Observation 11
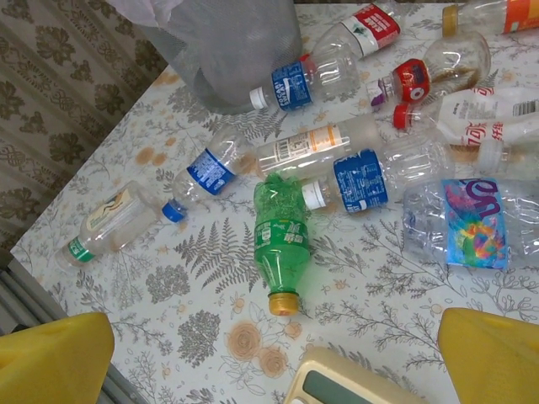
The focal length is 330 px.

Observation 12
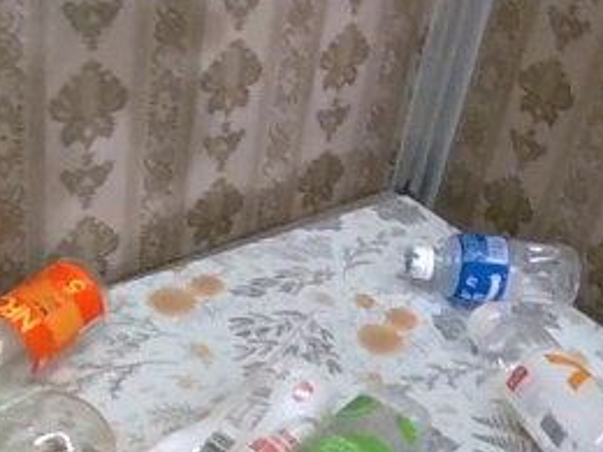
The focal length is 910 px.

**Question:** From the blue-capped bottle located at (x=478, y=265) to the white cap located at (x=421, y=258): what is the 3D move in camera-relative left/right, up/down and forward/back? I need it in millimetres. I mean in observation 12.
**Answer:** left by 52 millimeters; up by 6 millimeters; forward by 7 millimeters

